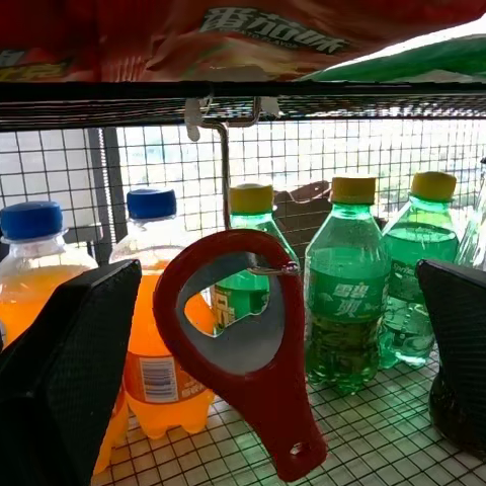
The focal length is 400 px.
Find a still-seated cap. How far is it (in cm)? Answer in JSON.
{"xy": [29, 220], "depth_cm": 20.5}
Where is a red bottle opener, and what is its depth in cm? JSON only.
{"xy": [263, 389], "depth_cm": 13.7}
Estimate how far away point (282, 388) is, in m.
0.14
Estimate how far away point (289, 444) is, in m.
0.14
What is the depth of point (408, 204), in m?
0.30
